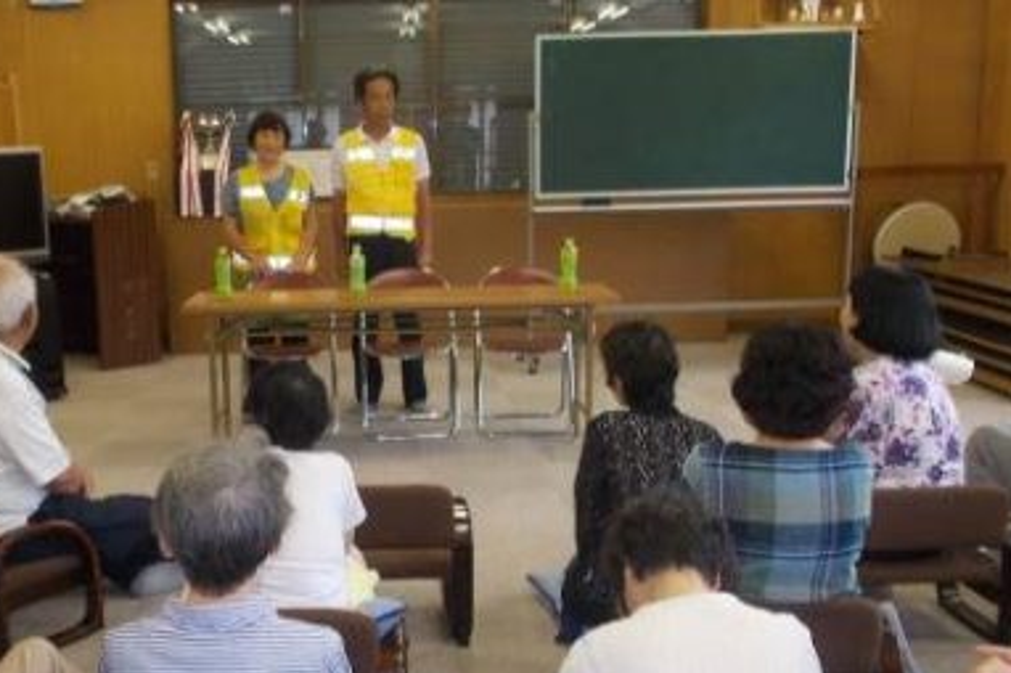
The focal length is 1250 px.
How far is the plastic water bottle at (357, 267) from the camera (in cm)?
560.5
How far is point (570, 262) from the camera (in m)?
5.58
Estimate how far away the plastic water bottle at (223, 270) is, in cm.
547.1
